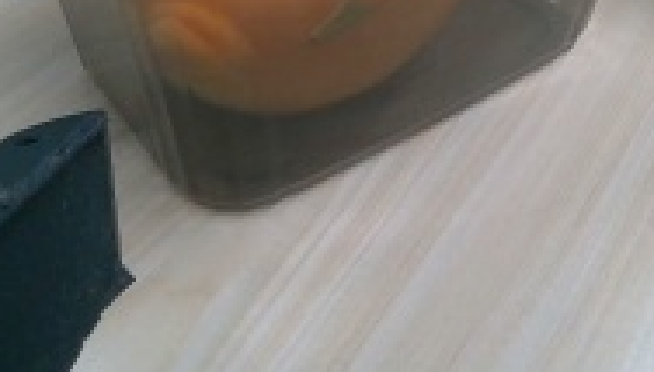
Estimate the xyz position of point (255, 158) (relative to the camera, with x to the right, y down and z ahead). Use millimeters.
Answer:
(-23, -10, 247)

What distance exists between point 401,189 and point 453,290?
45 millimetres

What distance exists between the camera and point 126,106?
272 millimetres

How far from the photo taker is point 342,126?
0.848 feet

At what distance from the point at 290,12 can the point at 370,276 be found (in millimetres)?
89

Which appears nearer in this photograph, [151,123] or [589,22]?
[151,123]

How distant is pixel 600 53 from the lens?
32.1cm

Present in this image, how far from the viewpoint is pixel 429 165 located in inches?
10.94

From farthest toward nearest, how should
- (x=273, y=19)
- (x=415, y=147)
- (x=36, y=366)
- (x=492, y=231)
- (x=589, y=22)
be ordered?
(x=589, y=22), (x=415, y=147), (x=492, y=231), (x=273, y=19), (x=36, y=366)

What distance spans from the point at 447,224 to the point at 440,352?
49mm

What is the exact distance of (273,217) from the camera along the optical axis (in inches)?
10.36

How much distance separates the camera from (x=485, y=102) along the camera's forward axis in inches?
11.86

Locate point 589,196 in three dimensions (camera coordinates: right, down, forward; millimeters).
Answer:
(94, 4, 266)

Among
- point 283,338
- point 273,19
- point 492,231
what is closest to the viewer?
point 273,19

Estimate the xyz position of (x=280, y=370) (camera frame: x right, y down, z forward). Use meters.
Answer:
(-0.013, 0.052, 0.225)

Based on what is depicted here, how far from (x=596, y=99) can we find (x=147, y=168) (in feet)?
0.586

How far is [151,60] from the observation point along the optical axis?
215mm

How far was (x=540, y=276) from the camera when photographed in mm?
244

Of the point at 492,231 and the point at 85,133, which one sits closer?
the point at 85,133

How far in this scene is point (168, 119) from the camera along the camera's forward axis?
0.235 meters

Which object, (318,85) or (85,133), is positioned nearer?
(85,133)

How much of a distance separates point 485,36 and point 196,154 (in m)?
0.113

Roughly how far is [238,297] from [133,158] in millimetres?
75
